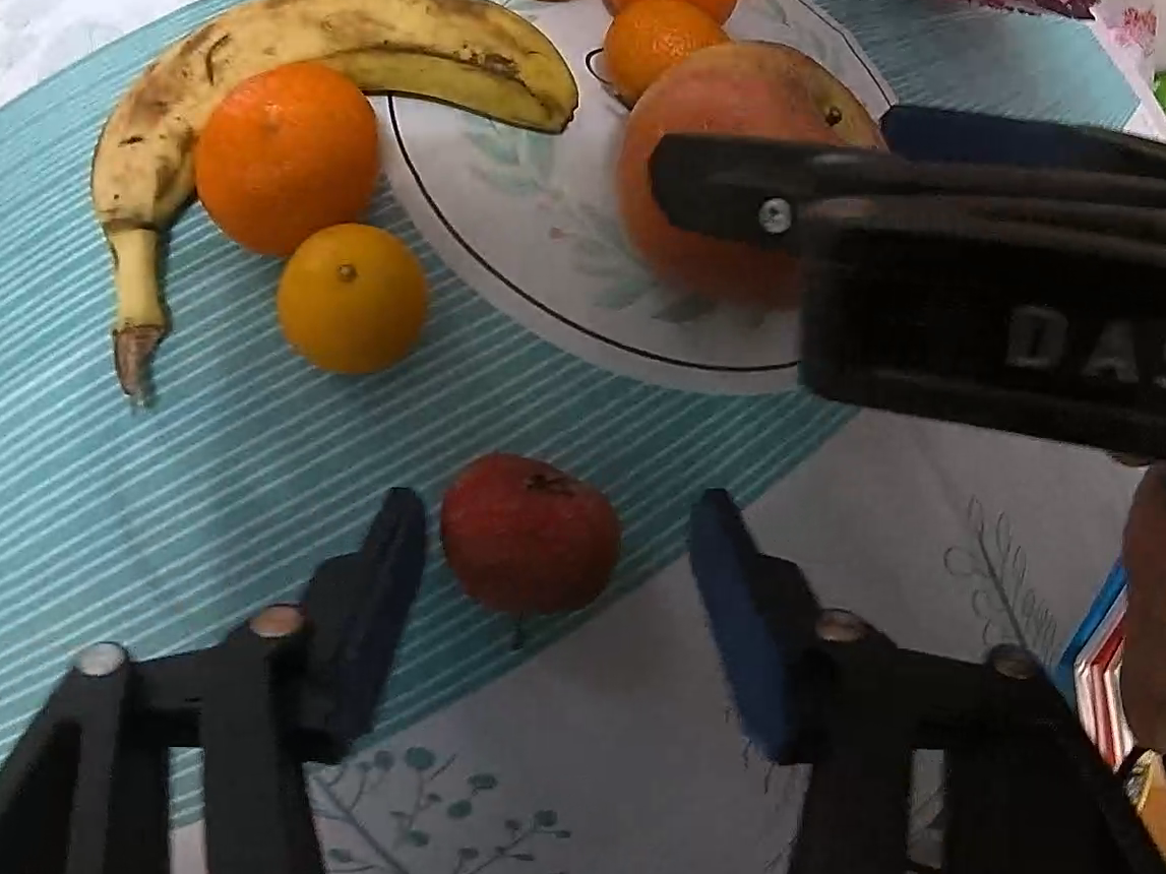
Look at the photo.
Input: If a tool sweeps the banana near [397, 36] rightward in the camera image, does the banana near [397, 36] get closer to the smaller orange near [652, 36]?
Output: Yes.
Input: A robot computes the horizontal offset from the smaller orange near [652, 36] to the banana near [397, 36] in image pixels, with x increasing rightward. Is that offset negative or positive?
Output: Negative.
